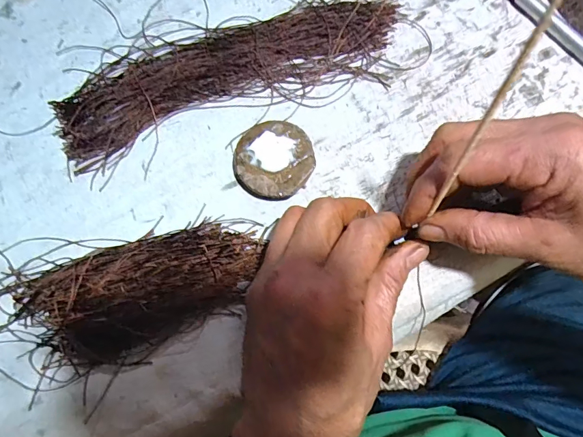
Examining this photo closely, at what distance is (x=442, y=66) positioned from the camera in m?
0.262

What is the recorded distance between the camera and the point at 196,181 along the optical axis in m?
0.260

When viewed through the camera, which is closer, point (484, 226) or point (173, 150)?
point (484, 226)

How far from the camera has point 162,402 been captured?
9.13 inches

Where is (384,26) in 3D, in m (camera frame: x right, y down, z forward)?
(0.062, -0.128, 0.269)

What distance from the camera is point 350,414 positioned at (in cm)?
18.9

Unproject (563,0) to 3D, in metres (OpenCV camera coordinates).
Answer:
(0.632, -0.507, 0.923)

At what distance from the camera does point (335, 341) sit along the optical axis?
0.179m

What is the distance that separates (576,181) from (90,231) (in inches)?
10.33

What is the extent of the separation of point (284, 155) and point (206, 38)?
0.108 metres

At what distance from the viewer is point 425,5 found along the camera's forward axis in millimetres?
272

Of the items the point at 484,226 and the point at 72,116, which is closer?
the point at 484,226

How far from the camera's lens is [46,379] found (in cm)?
24.0

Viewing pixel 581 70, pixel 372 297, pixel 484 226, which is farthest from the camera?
pixel 581 70

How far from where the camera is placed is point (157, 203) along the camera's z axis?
260 millimetres

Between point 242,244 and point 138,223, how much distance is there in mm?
71

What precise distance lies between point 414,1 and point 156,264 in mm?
242

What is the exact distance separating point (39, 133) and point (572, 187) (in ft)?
1.023

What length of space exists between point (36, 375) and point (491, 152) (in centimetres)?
27.0

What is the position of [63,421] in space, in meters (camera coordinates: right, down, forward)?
(-0.127, 0.114, 0.233)

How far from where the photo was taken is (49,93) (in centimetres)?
28.8

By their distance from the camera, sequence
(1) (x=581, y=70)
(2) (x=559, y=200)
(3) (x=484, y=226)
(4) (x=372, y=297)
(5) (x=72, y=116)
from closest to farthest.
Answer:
(2) (x=559, y=200) → (3) (x=484, y=226) → (4) (x=372, y=297) → (1) (x=581, y=70) → (5) (x=72, y=116)

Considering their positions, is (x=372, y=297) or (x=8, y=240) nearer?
(x=372, y=297)
